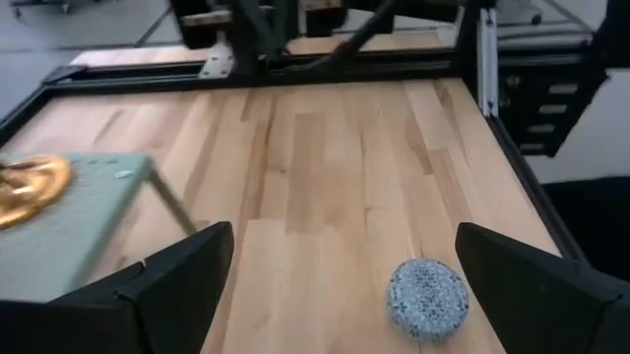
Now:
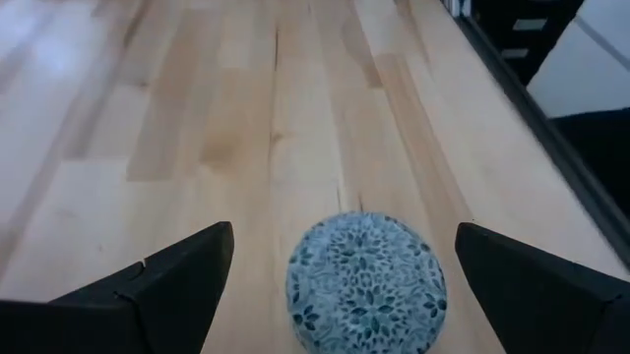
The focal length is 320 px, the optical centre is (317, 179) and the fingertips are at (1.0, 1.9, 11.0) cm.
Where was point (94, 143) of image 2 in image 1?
[263, 209]
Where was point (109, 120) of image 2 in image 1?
[268, 195]
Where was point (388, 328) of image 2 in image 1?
[439, 314]
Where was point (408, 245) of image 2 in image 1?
[449, 276]
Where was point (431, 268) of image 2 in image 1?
[461, 289]
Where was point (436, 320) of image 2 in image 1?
[463, 312]
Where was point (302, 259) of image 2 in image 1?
[397, 280]
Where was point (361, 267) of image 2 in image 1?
[425, 286]
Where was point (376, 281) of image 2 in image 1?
[433, 293]
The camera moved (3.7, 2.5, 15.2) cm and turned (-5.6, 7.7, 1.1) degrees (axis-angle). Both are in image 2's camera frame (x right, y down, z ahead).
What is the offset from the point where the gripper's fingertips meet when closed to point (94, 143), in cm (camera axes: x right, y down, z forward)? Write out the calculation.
Same point in image 1: (263, 209)
Lens distortion: small
Corrected for the turn = (263, 209) rotated by (5.6, -7.7, -1.1) degrees = (218, 180)
Disparity in x = 218 - 94 = 124 px
Pixels from centre = 218 - 317 = -99 px
Depth = (focal length * move right - pixels from centre * move ahead) / disparity = (320 * 3.7 - (-99) * 15.2) / 124 = (1184 - (-1504.8)) / 124 = 2688.8 / 124 = 21.7 cm
Right of the camera ≈ -15.4 cm
Down from the camera ≈ -2.5 cm
From the fingertips = (right, down, depth) - fingertips = (-15.4, -2.5, 21.7) - (1.0, 1.9, 11.0) = (-16.4, -4.4, 10.7) cm
Between the fingers? no
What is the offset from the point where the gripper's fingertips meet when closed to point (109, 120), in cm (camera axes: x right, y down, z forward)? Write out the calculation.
Same point in image 1: (268, 195)
Lens distortion: small
Corrected for the turn = (268, 195) rotated by (5.6, -7.7, -1.1) degrees = (223, 165)
Disparity in x = 223 - 109 = 114 px
Pixels from centre = 223 - 317 = -94 px
Depth = (focal length * move right - pixels from centre * move ahead) / disparity = (320 * 3.7 - (-94) * 15.2) / 114 = (1184 - (-1428.8)) / 114 = 2612.8 / 114 = 22.9 cm
Right of the camera ≈ -15.1 cm
Down from the camera ≈ -4.3 cm
From the fingertips = (right, down, depth) - fingertips = (-15.1, -4.3, 22.9) - (1.0, 1.9, 11.0) = (-16.1, -6.2, 11.9) cm
Between the fingers? no
